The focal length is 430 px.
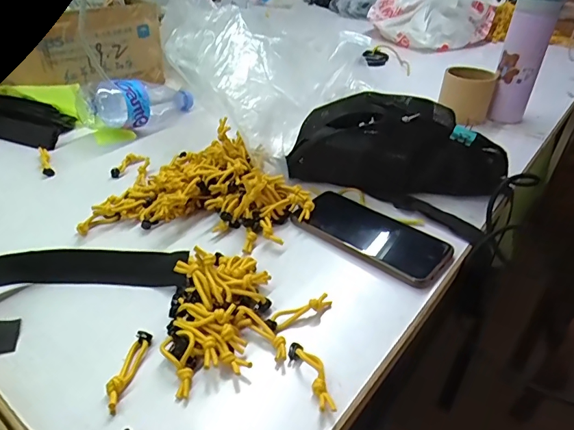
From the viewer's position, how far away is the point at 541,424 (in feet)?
3.709

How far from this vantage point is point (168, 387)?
30.6 cm

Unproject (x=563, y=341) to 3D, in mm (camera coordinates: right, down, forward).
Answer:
(679, 310, 1054)

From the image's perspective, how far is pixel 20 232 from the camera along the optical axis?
46.1cm

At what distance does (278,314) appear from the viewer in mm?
356

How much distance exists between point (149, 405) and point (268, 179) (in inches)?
10.17

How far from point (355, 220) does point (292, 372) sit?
0.630ft

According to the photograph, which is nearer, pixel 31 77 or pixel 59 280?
pixel 59 280

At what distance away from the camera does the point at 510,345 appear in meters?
1.101

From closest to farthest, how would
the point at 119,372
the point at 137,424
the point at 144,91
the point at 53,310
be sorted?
the point at 137,424
the point at 119,372
the point at 53,310
the point at 144,91

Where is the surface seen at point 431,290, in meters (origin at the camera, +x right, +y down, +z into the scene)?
(0.134, 0.070, 0.397)

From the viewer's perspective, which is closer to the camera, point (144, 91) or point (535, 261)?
point (144, 91)

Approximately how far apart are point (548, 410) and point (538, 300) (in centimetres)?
33.2

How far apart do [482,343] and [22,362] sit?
1.090 metres

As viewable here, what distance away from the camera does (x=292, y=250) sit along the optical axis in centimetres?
44.6

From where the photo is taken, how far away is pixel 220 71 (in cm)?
52.1

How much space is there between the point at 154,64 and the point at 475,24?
88.5 cm

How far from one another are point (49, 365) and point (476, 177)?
47.7cm

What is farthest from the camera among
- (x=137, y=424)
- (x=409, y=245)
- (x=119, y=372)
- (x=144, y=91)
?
(x=144, y=91)

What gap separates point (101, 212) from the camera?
459 mm

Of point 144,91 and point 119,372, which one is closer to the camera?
point 119,372

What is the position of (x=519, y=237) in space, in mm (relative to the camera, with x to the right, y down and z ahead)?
(519, 51, 957)

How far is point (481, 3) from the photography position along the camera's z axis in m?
1.170
